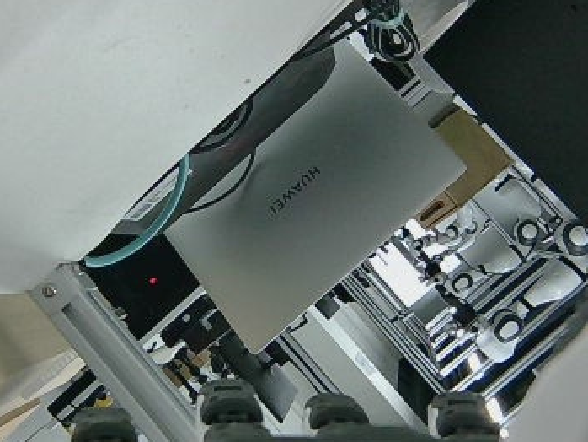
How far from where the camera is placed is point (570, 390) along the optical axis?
0.079 m

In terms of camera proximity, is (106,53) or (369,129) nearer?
(106,53)

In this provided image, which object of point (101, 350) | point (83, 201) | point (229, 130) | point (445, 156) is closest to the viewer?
point (83, 201)

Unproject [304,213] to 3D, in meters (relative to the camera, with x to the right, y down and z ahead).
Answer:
(0.011, -0.009, 0.870)

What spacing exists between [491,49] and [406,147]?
5.49 inches

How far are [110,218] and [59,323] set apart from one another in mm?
82

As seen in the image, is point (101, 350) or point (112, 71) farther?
point (101, 350)

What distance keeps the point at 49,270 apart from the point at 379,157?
0.408 meters

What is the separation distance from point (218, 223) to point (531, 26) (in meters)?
0.398

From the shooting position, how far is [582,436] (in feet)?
0.255

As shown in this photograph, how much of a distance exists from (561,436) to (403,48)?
0.668 m

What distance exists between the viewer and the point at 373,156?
845 millimetres

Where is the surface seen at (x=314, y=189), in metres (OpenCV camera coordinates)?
(0.022, -0.035, 0.865)

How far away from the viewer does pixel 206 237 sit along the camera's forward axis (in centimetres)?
90.9

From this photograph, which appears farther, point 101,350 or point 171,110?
point 101,350

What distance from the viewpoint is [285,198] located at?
876mm

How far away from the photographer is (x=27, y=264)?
1.641ft

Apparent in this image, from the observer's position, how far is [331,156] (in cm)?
85.7

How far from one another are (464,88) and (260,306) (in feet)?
1.086

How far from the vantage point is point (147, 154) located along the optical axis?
48.4cm

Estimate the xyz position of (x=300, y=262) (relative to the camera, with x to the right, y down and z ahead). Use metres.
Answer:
(0.007, 0.046, 0.874)

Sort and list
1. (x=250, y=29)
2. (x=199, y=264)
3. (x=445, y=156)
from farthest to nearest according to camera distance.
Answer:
(x=199, y=264), (x=445, y=156), (x=250, y=29)

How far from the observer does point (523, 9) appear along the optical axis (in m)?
0.731
